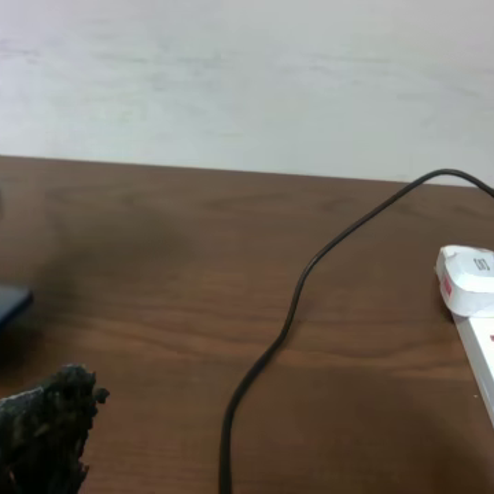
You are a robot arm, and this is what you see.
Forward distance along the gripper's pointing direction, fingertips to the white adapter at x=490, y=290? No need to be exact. roughly 21 centimeters
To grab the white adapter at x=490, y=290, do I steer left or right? right
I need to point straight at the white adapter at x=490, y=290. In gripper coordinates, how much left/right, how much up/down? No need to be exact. 14 centimeters to the right / 10 centimeters down
